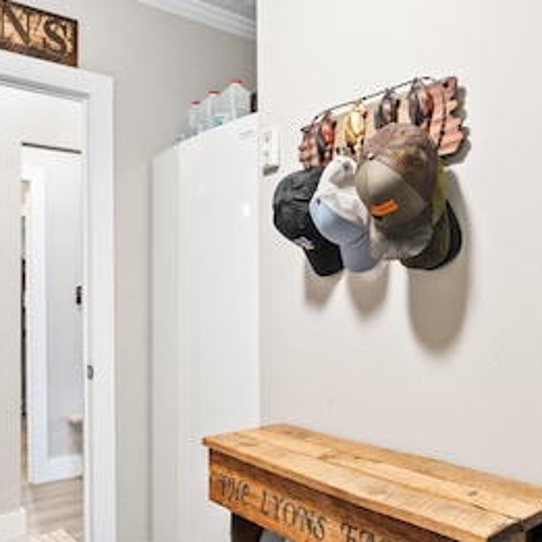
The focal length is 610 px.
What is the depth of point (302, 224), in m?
1.612
